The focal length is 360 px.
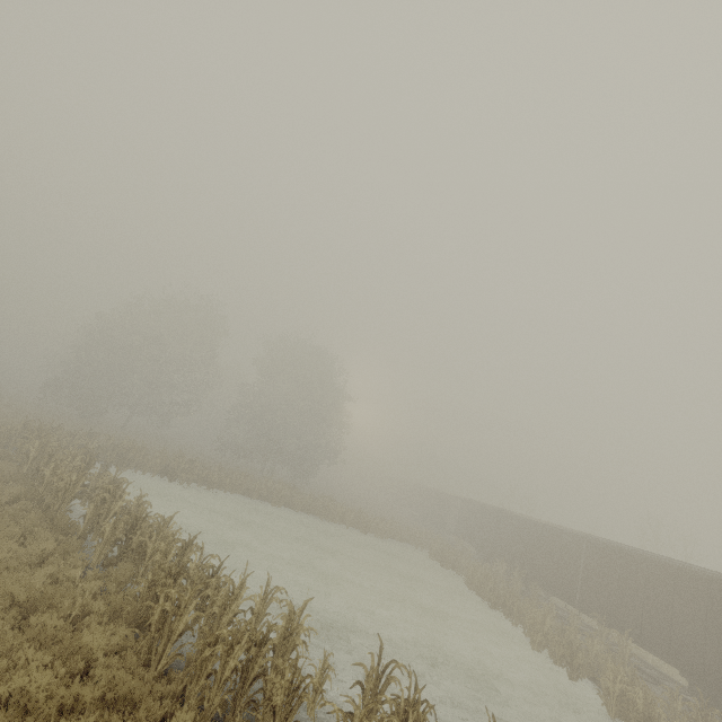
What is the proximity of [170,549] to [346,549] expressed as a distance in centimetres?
1830

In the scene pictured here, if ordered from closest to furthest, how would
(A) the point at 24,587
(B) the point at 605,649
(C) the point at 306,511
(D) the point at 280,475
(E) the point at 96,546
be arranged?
(A) the point at 24,587 → (E) the point at 96,546 → (B) the point at 605,649 → (C) the point at 306,511 → (D) the point at 280,475

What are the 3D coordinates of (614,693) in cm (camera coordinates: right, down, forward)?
(873, 1145, 1244)

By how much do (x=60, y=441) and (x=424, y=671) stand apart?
20867 millimetres

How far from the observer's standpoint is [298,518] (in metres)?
29.3

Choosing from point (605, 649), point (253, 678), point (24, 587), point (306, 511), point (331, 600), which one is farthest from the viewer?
point (306, 511)

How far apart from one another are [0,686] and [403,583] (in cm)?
1990

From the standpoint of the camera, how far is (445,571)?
27844 millimetres

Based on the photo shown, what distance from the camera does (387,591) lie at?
1902 centimetres

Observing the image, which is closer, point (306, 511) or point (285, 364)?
point (306, 511)

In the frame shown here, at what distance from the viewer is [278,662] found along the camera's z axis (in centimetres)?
691

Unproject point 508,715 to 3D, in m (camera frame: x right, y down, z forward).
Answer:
(4.34, 10.46, 10.64)

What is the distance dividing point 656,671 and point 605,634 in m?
2.34

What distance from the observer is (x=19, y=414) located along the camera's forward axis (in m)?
27.7

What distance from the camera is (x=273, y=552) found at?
19016 millimetres

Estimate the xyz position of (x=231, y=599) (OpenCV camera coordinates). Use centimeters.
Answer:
(-316, 584, 884)

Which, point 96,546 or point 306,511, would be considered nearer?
point 96,546

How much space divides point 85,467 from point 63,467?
133 cm

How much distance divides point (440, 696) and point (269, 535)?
566 inches

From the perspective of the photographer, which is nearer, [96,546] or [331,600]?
[96,546]

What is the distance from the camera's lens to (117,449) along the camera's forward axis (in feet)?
79.0
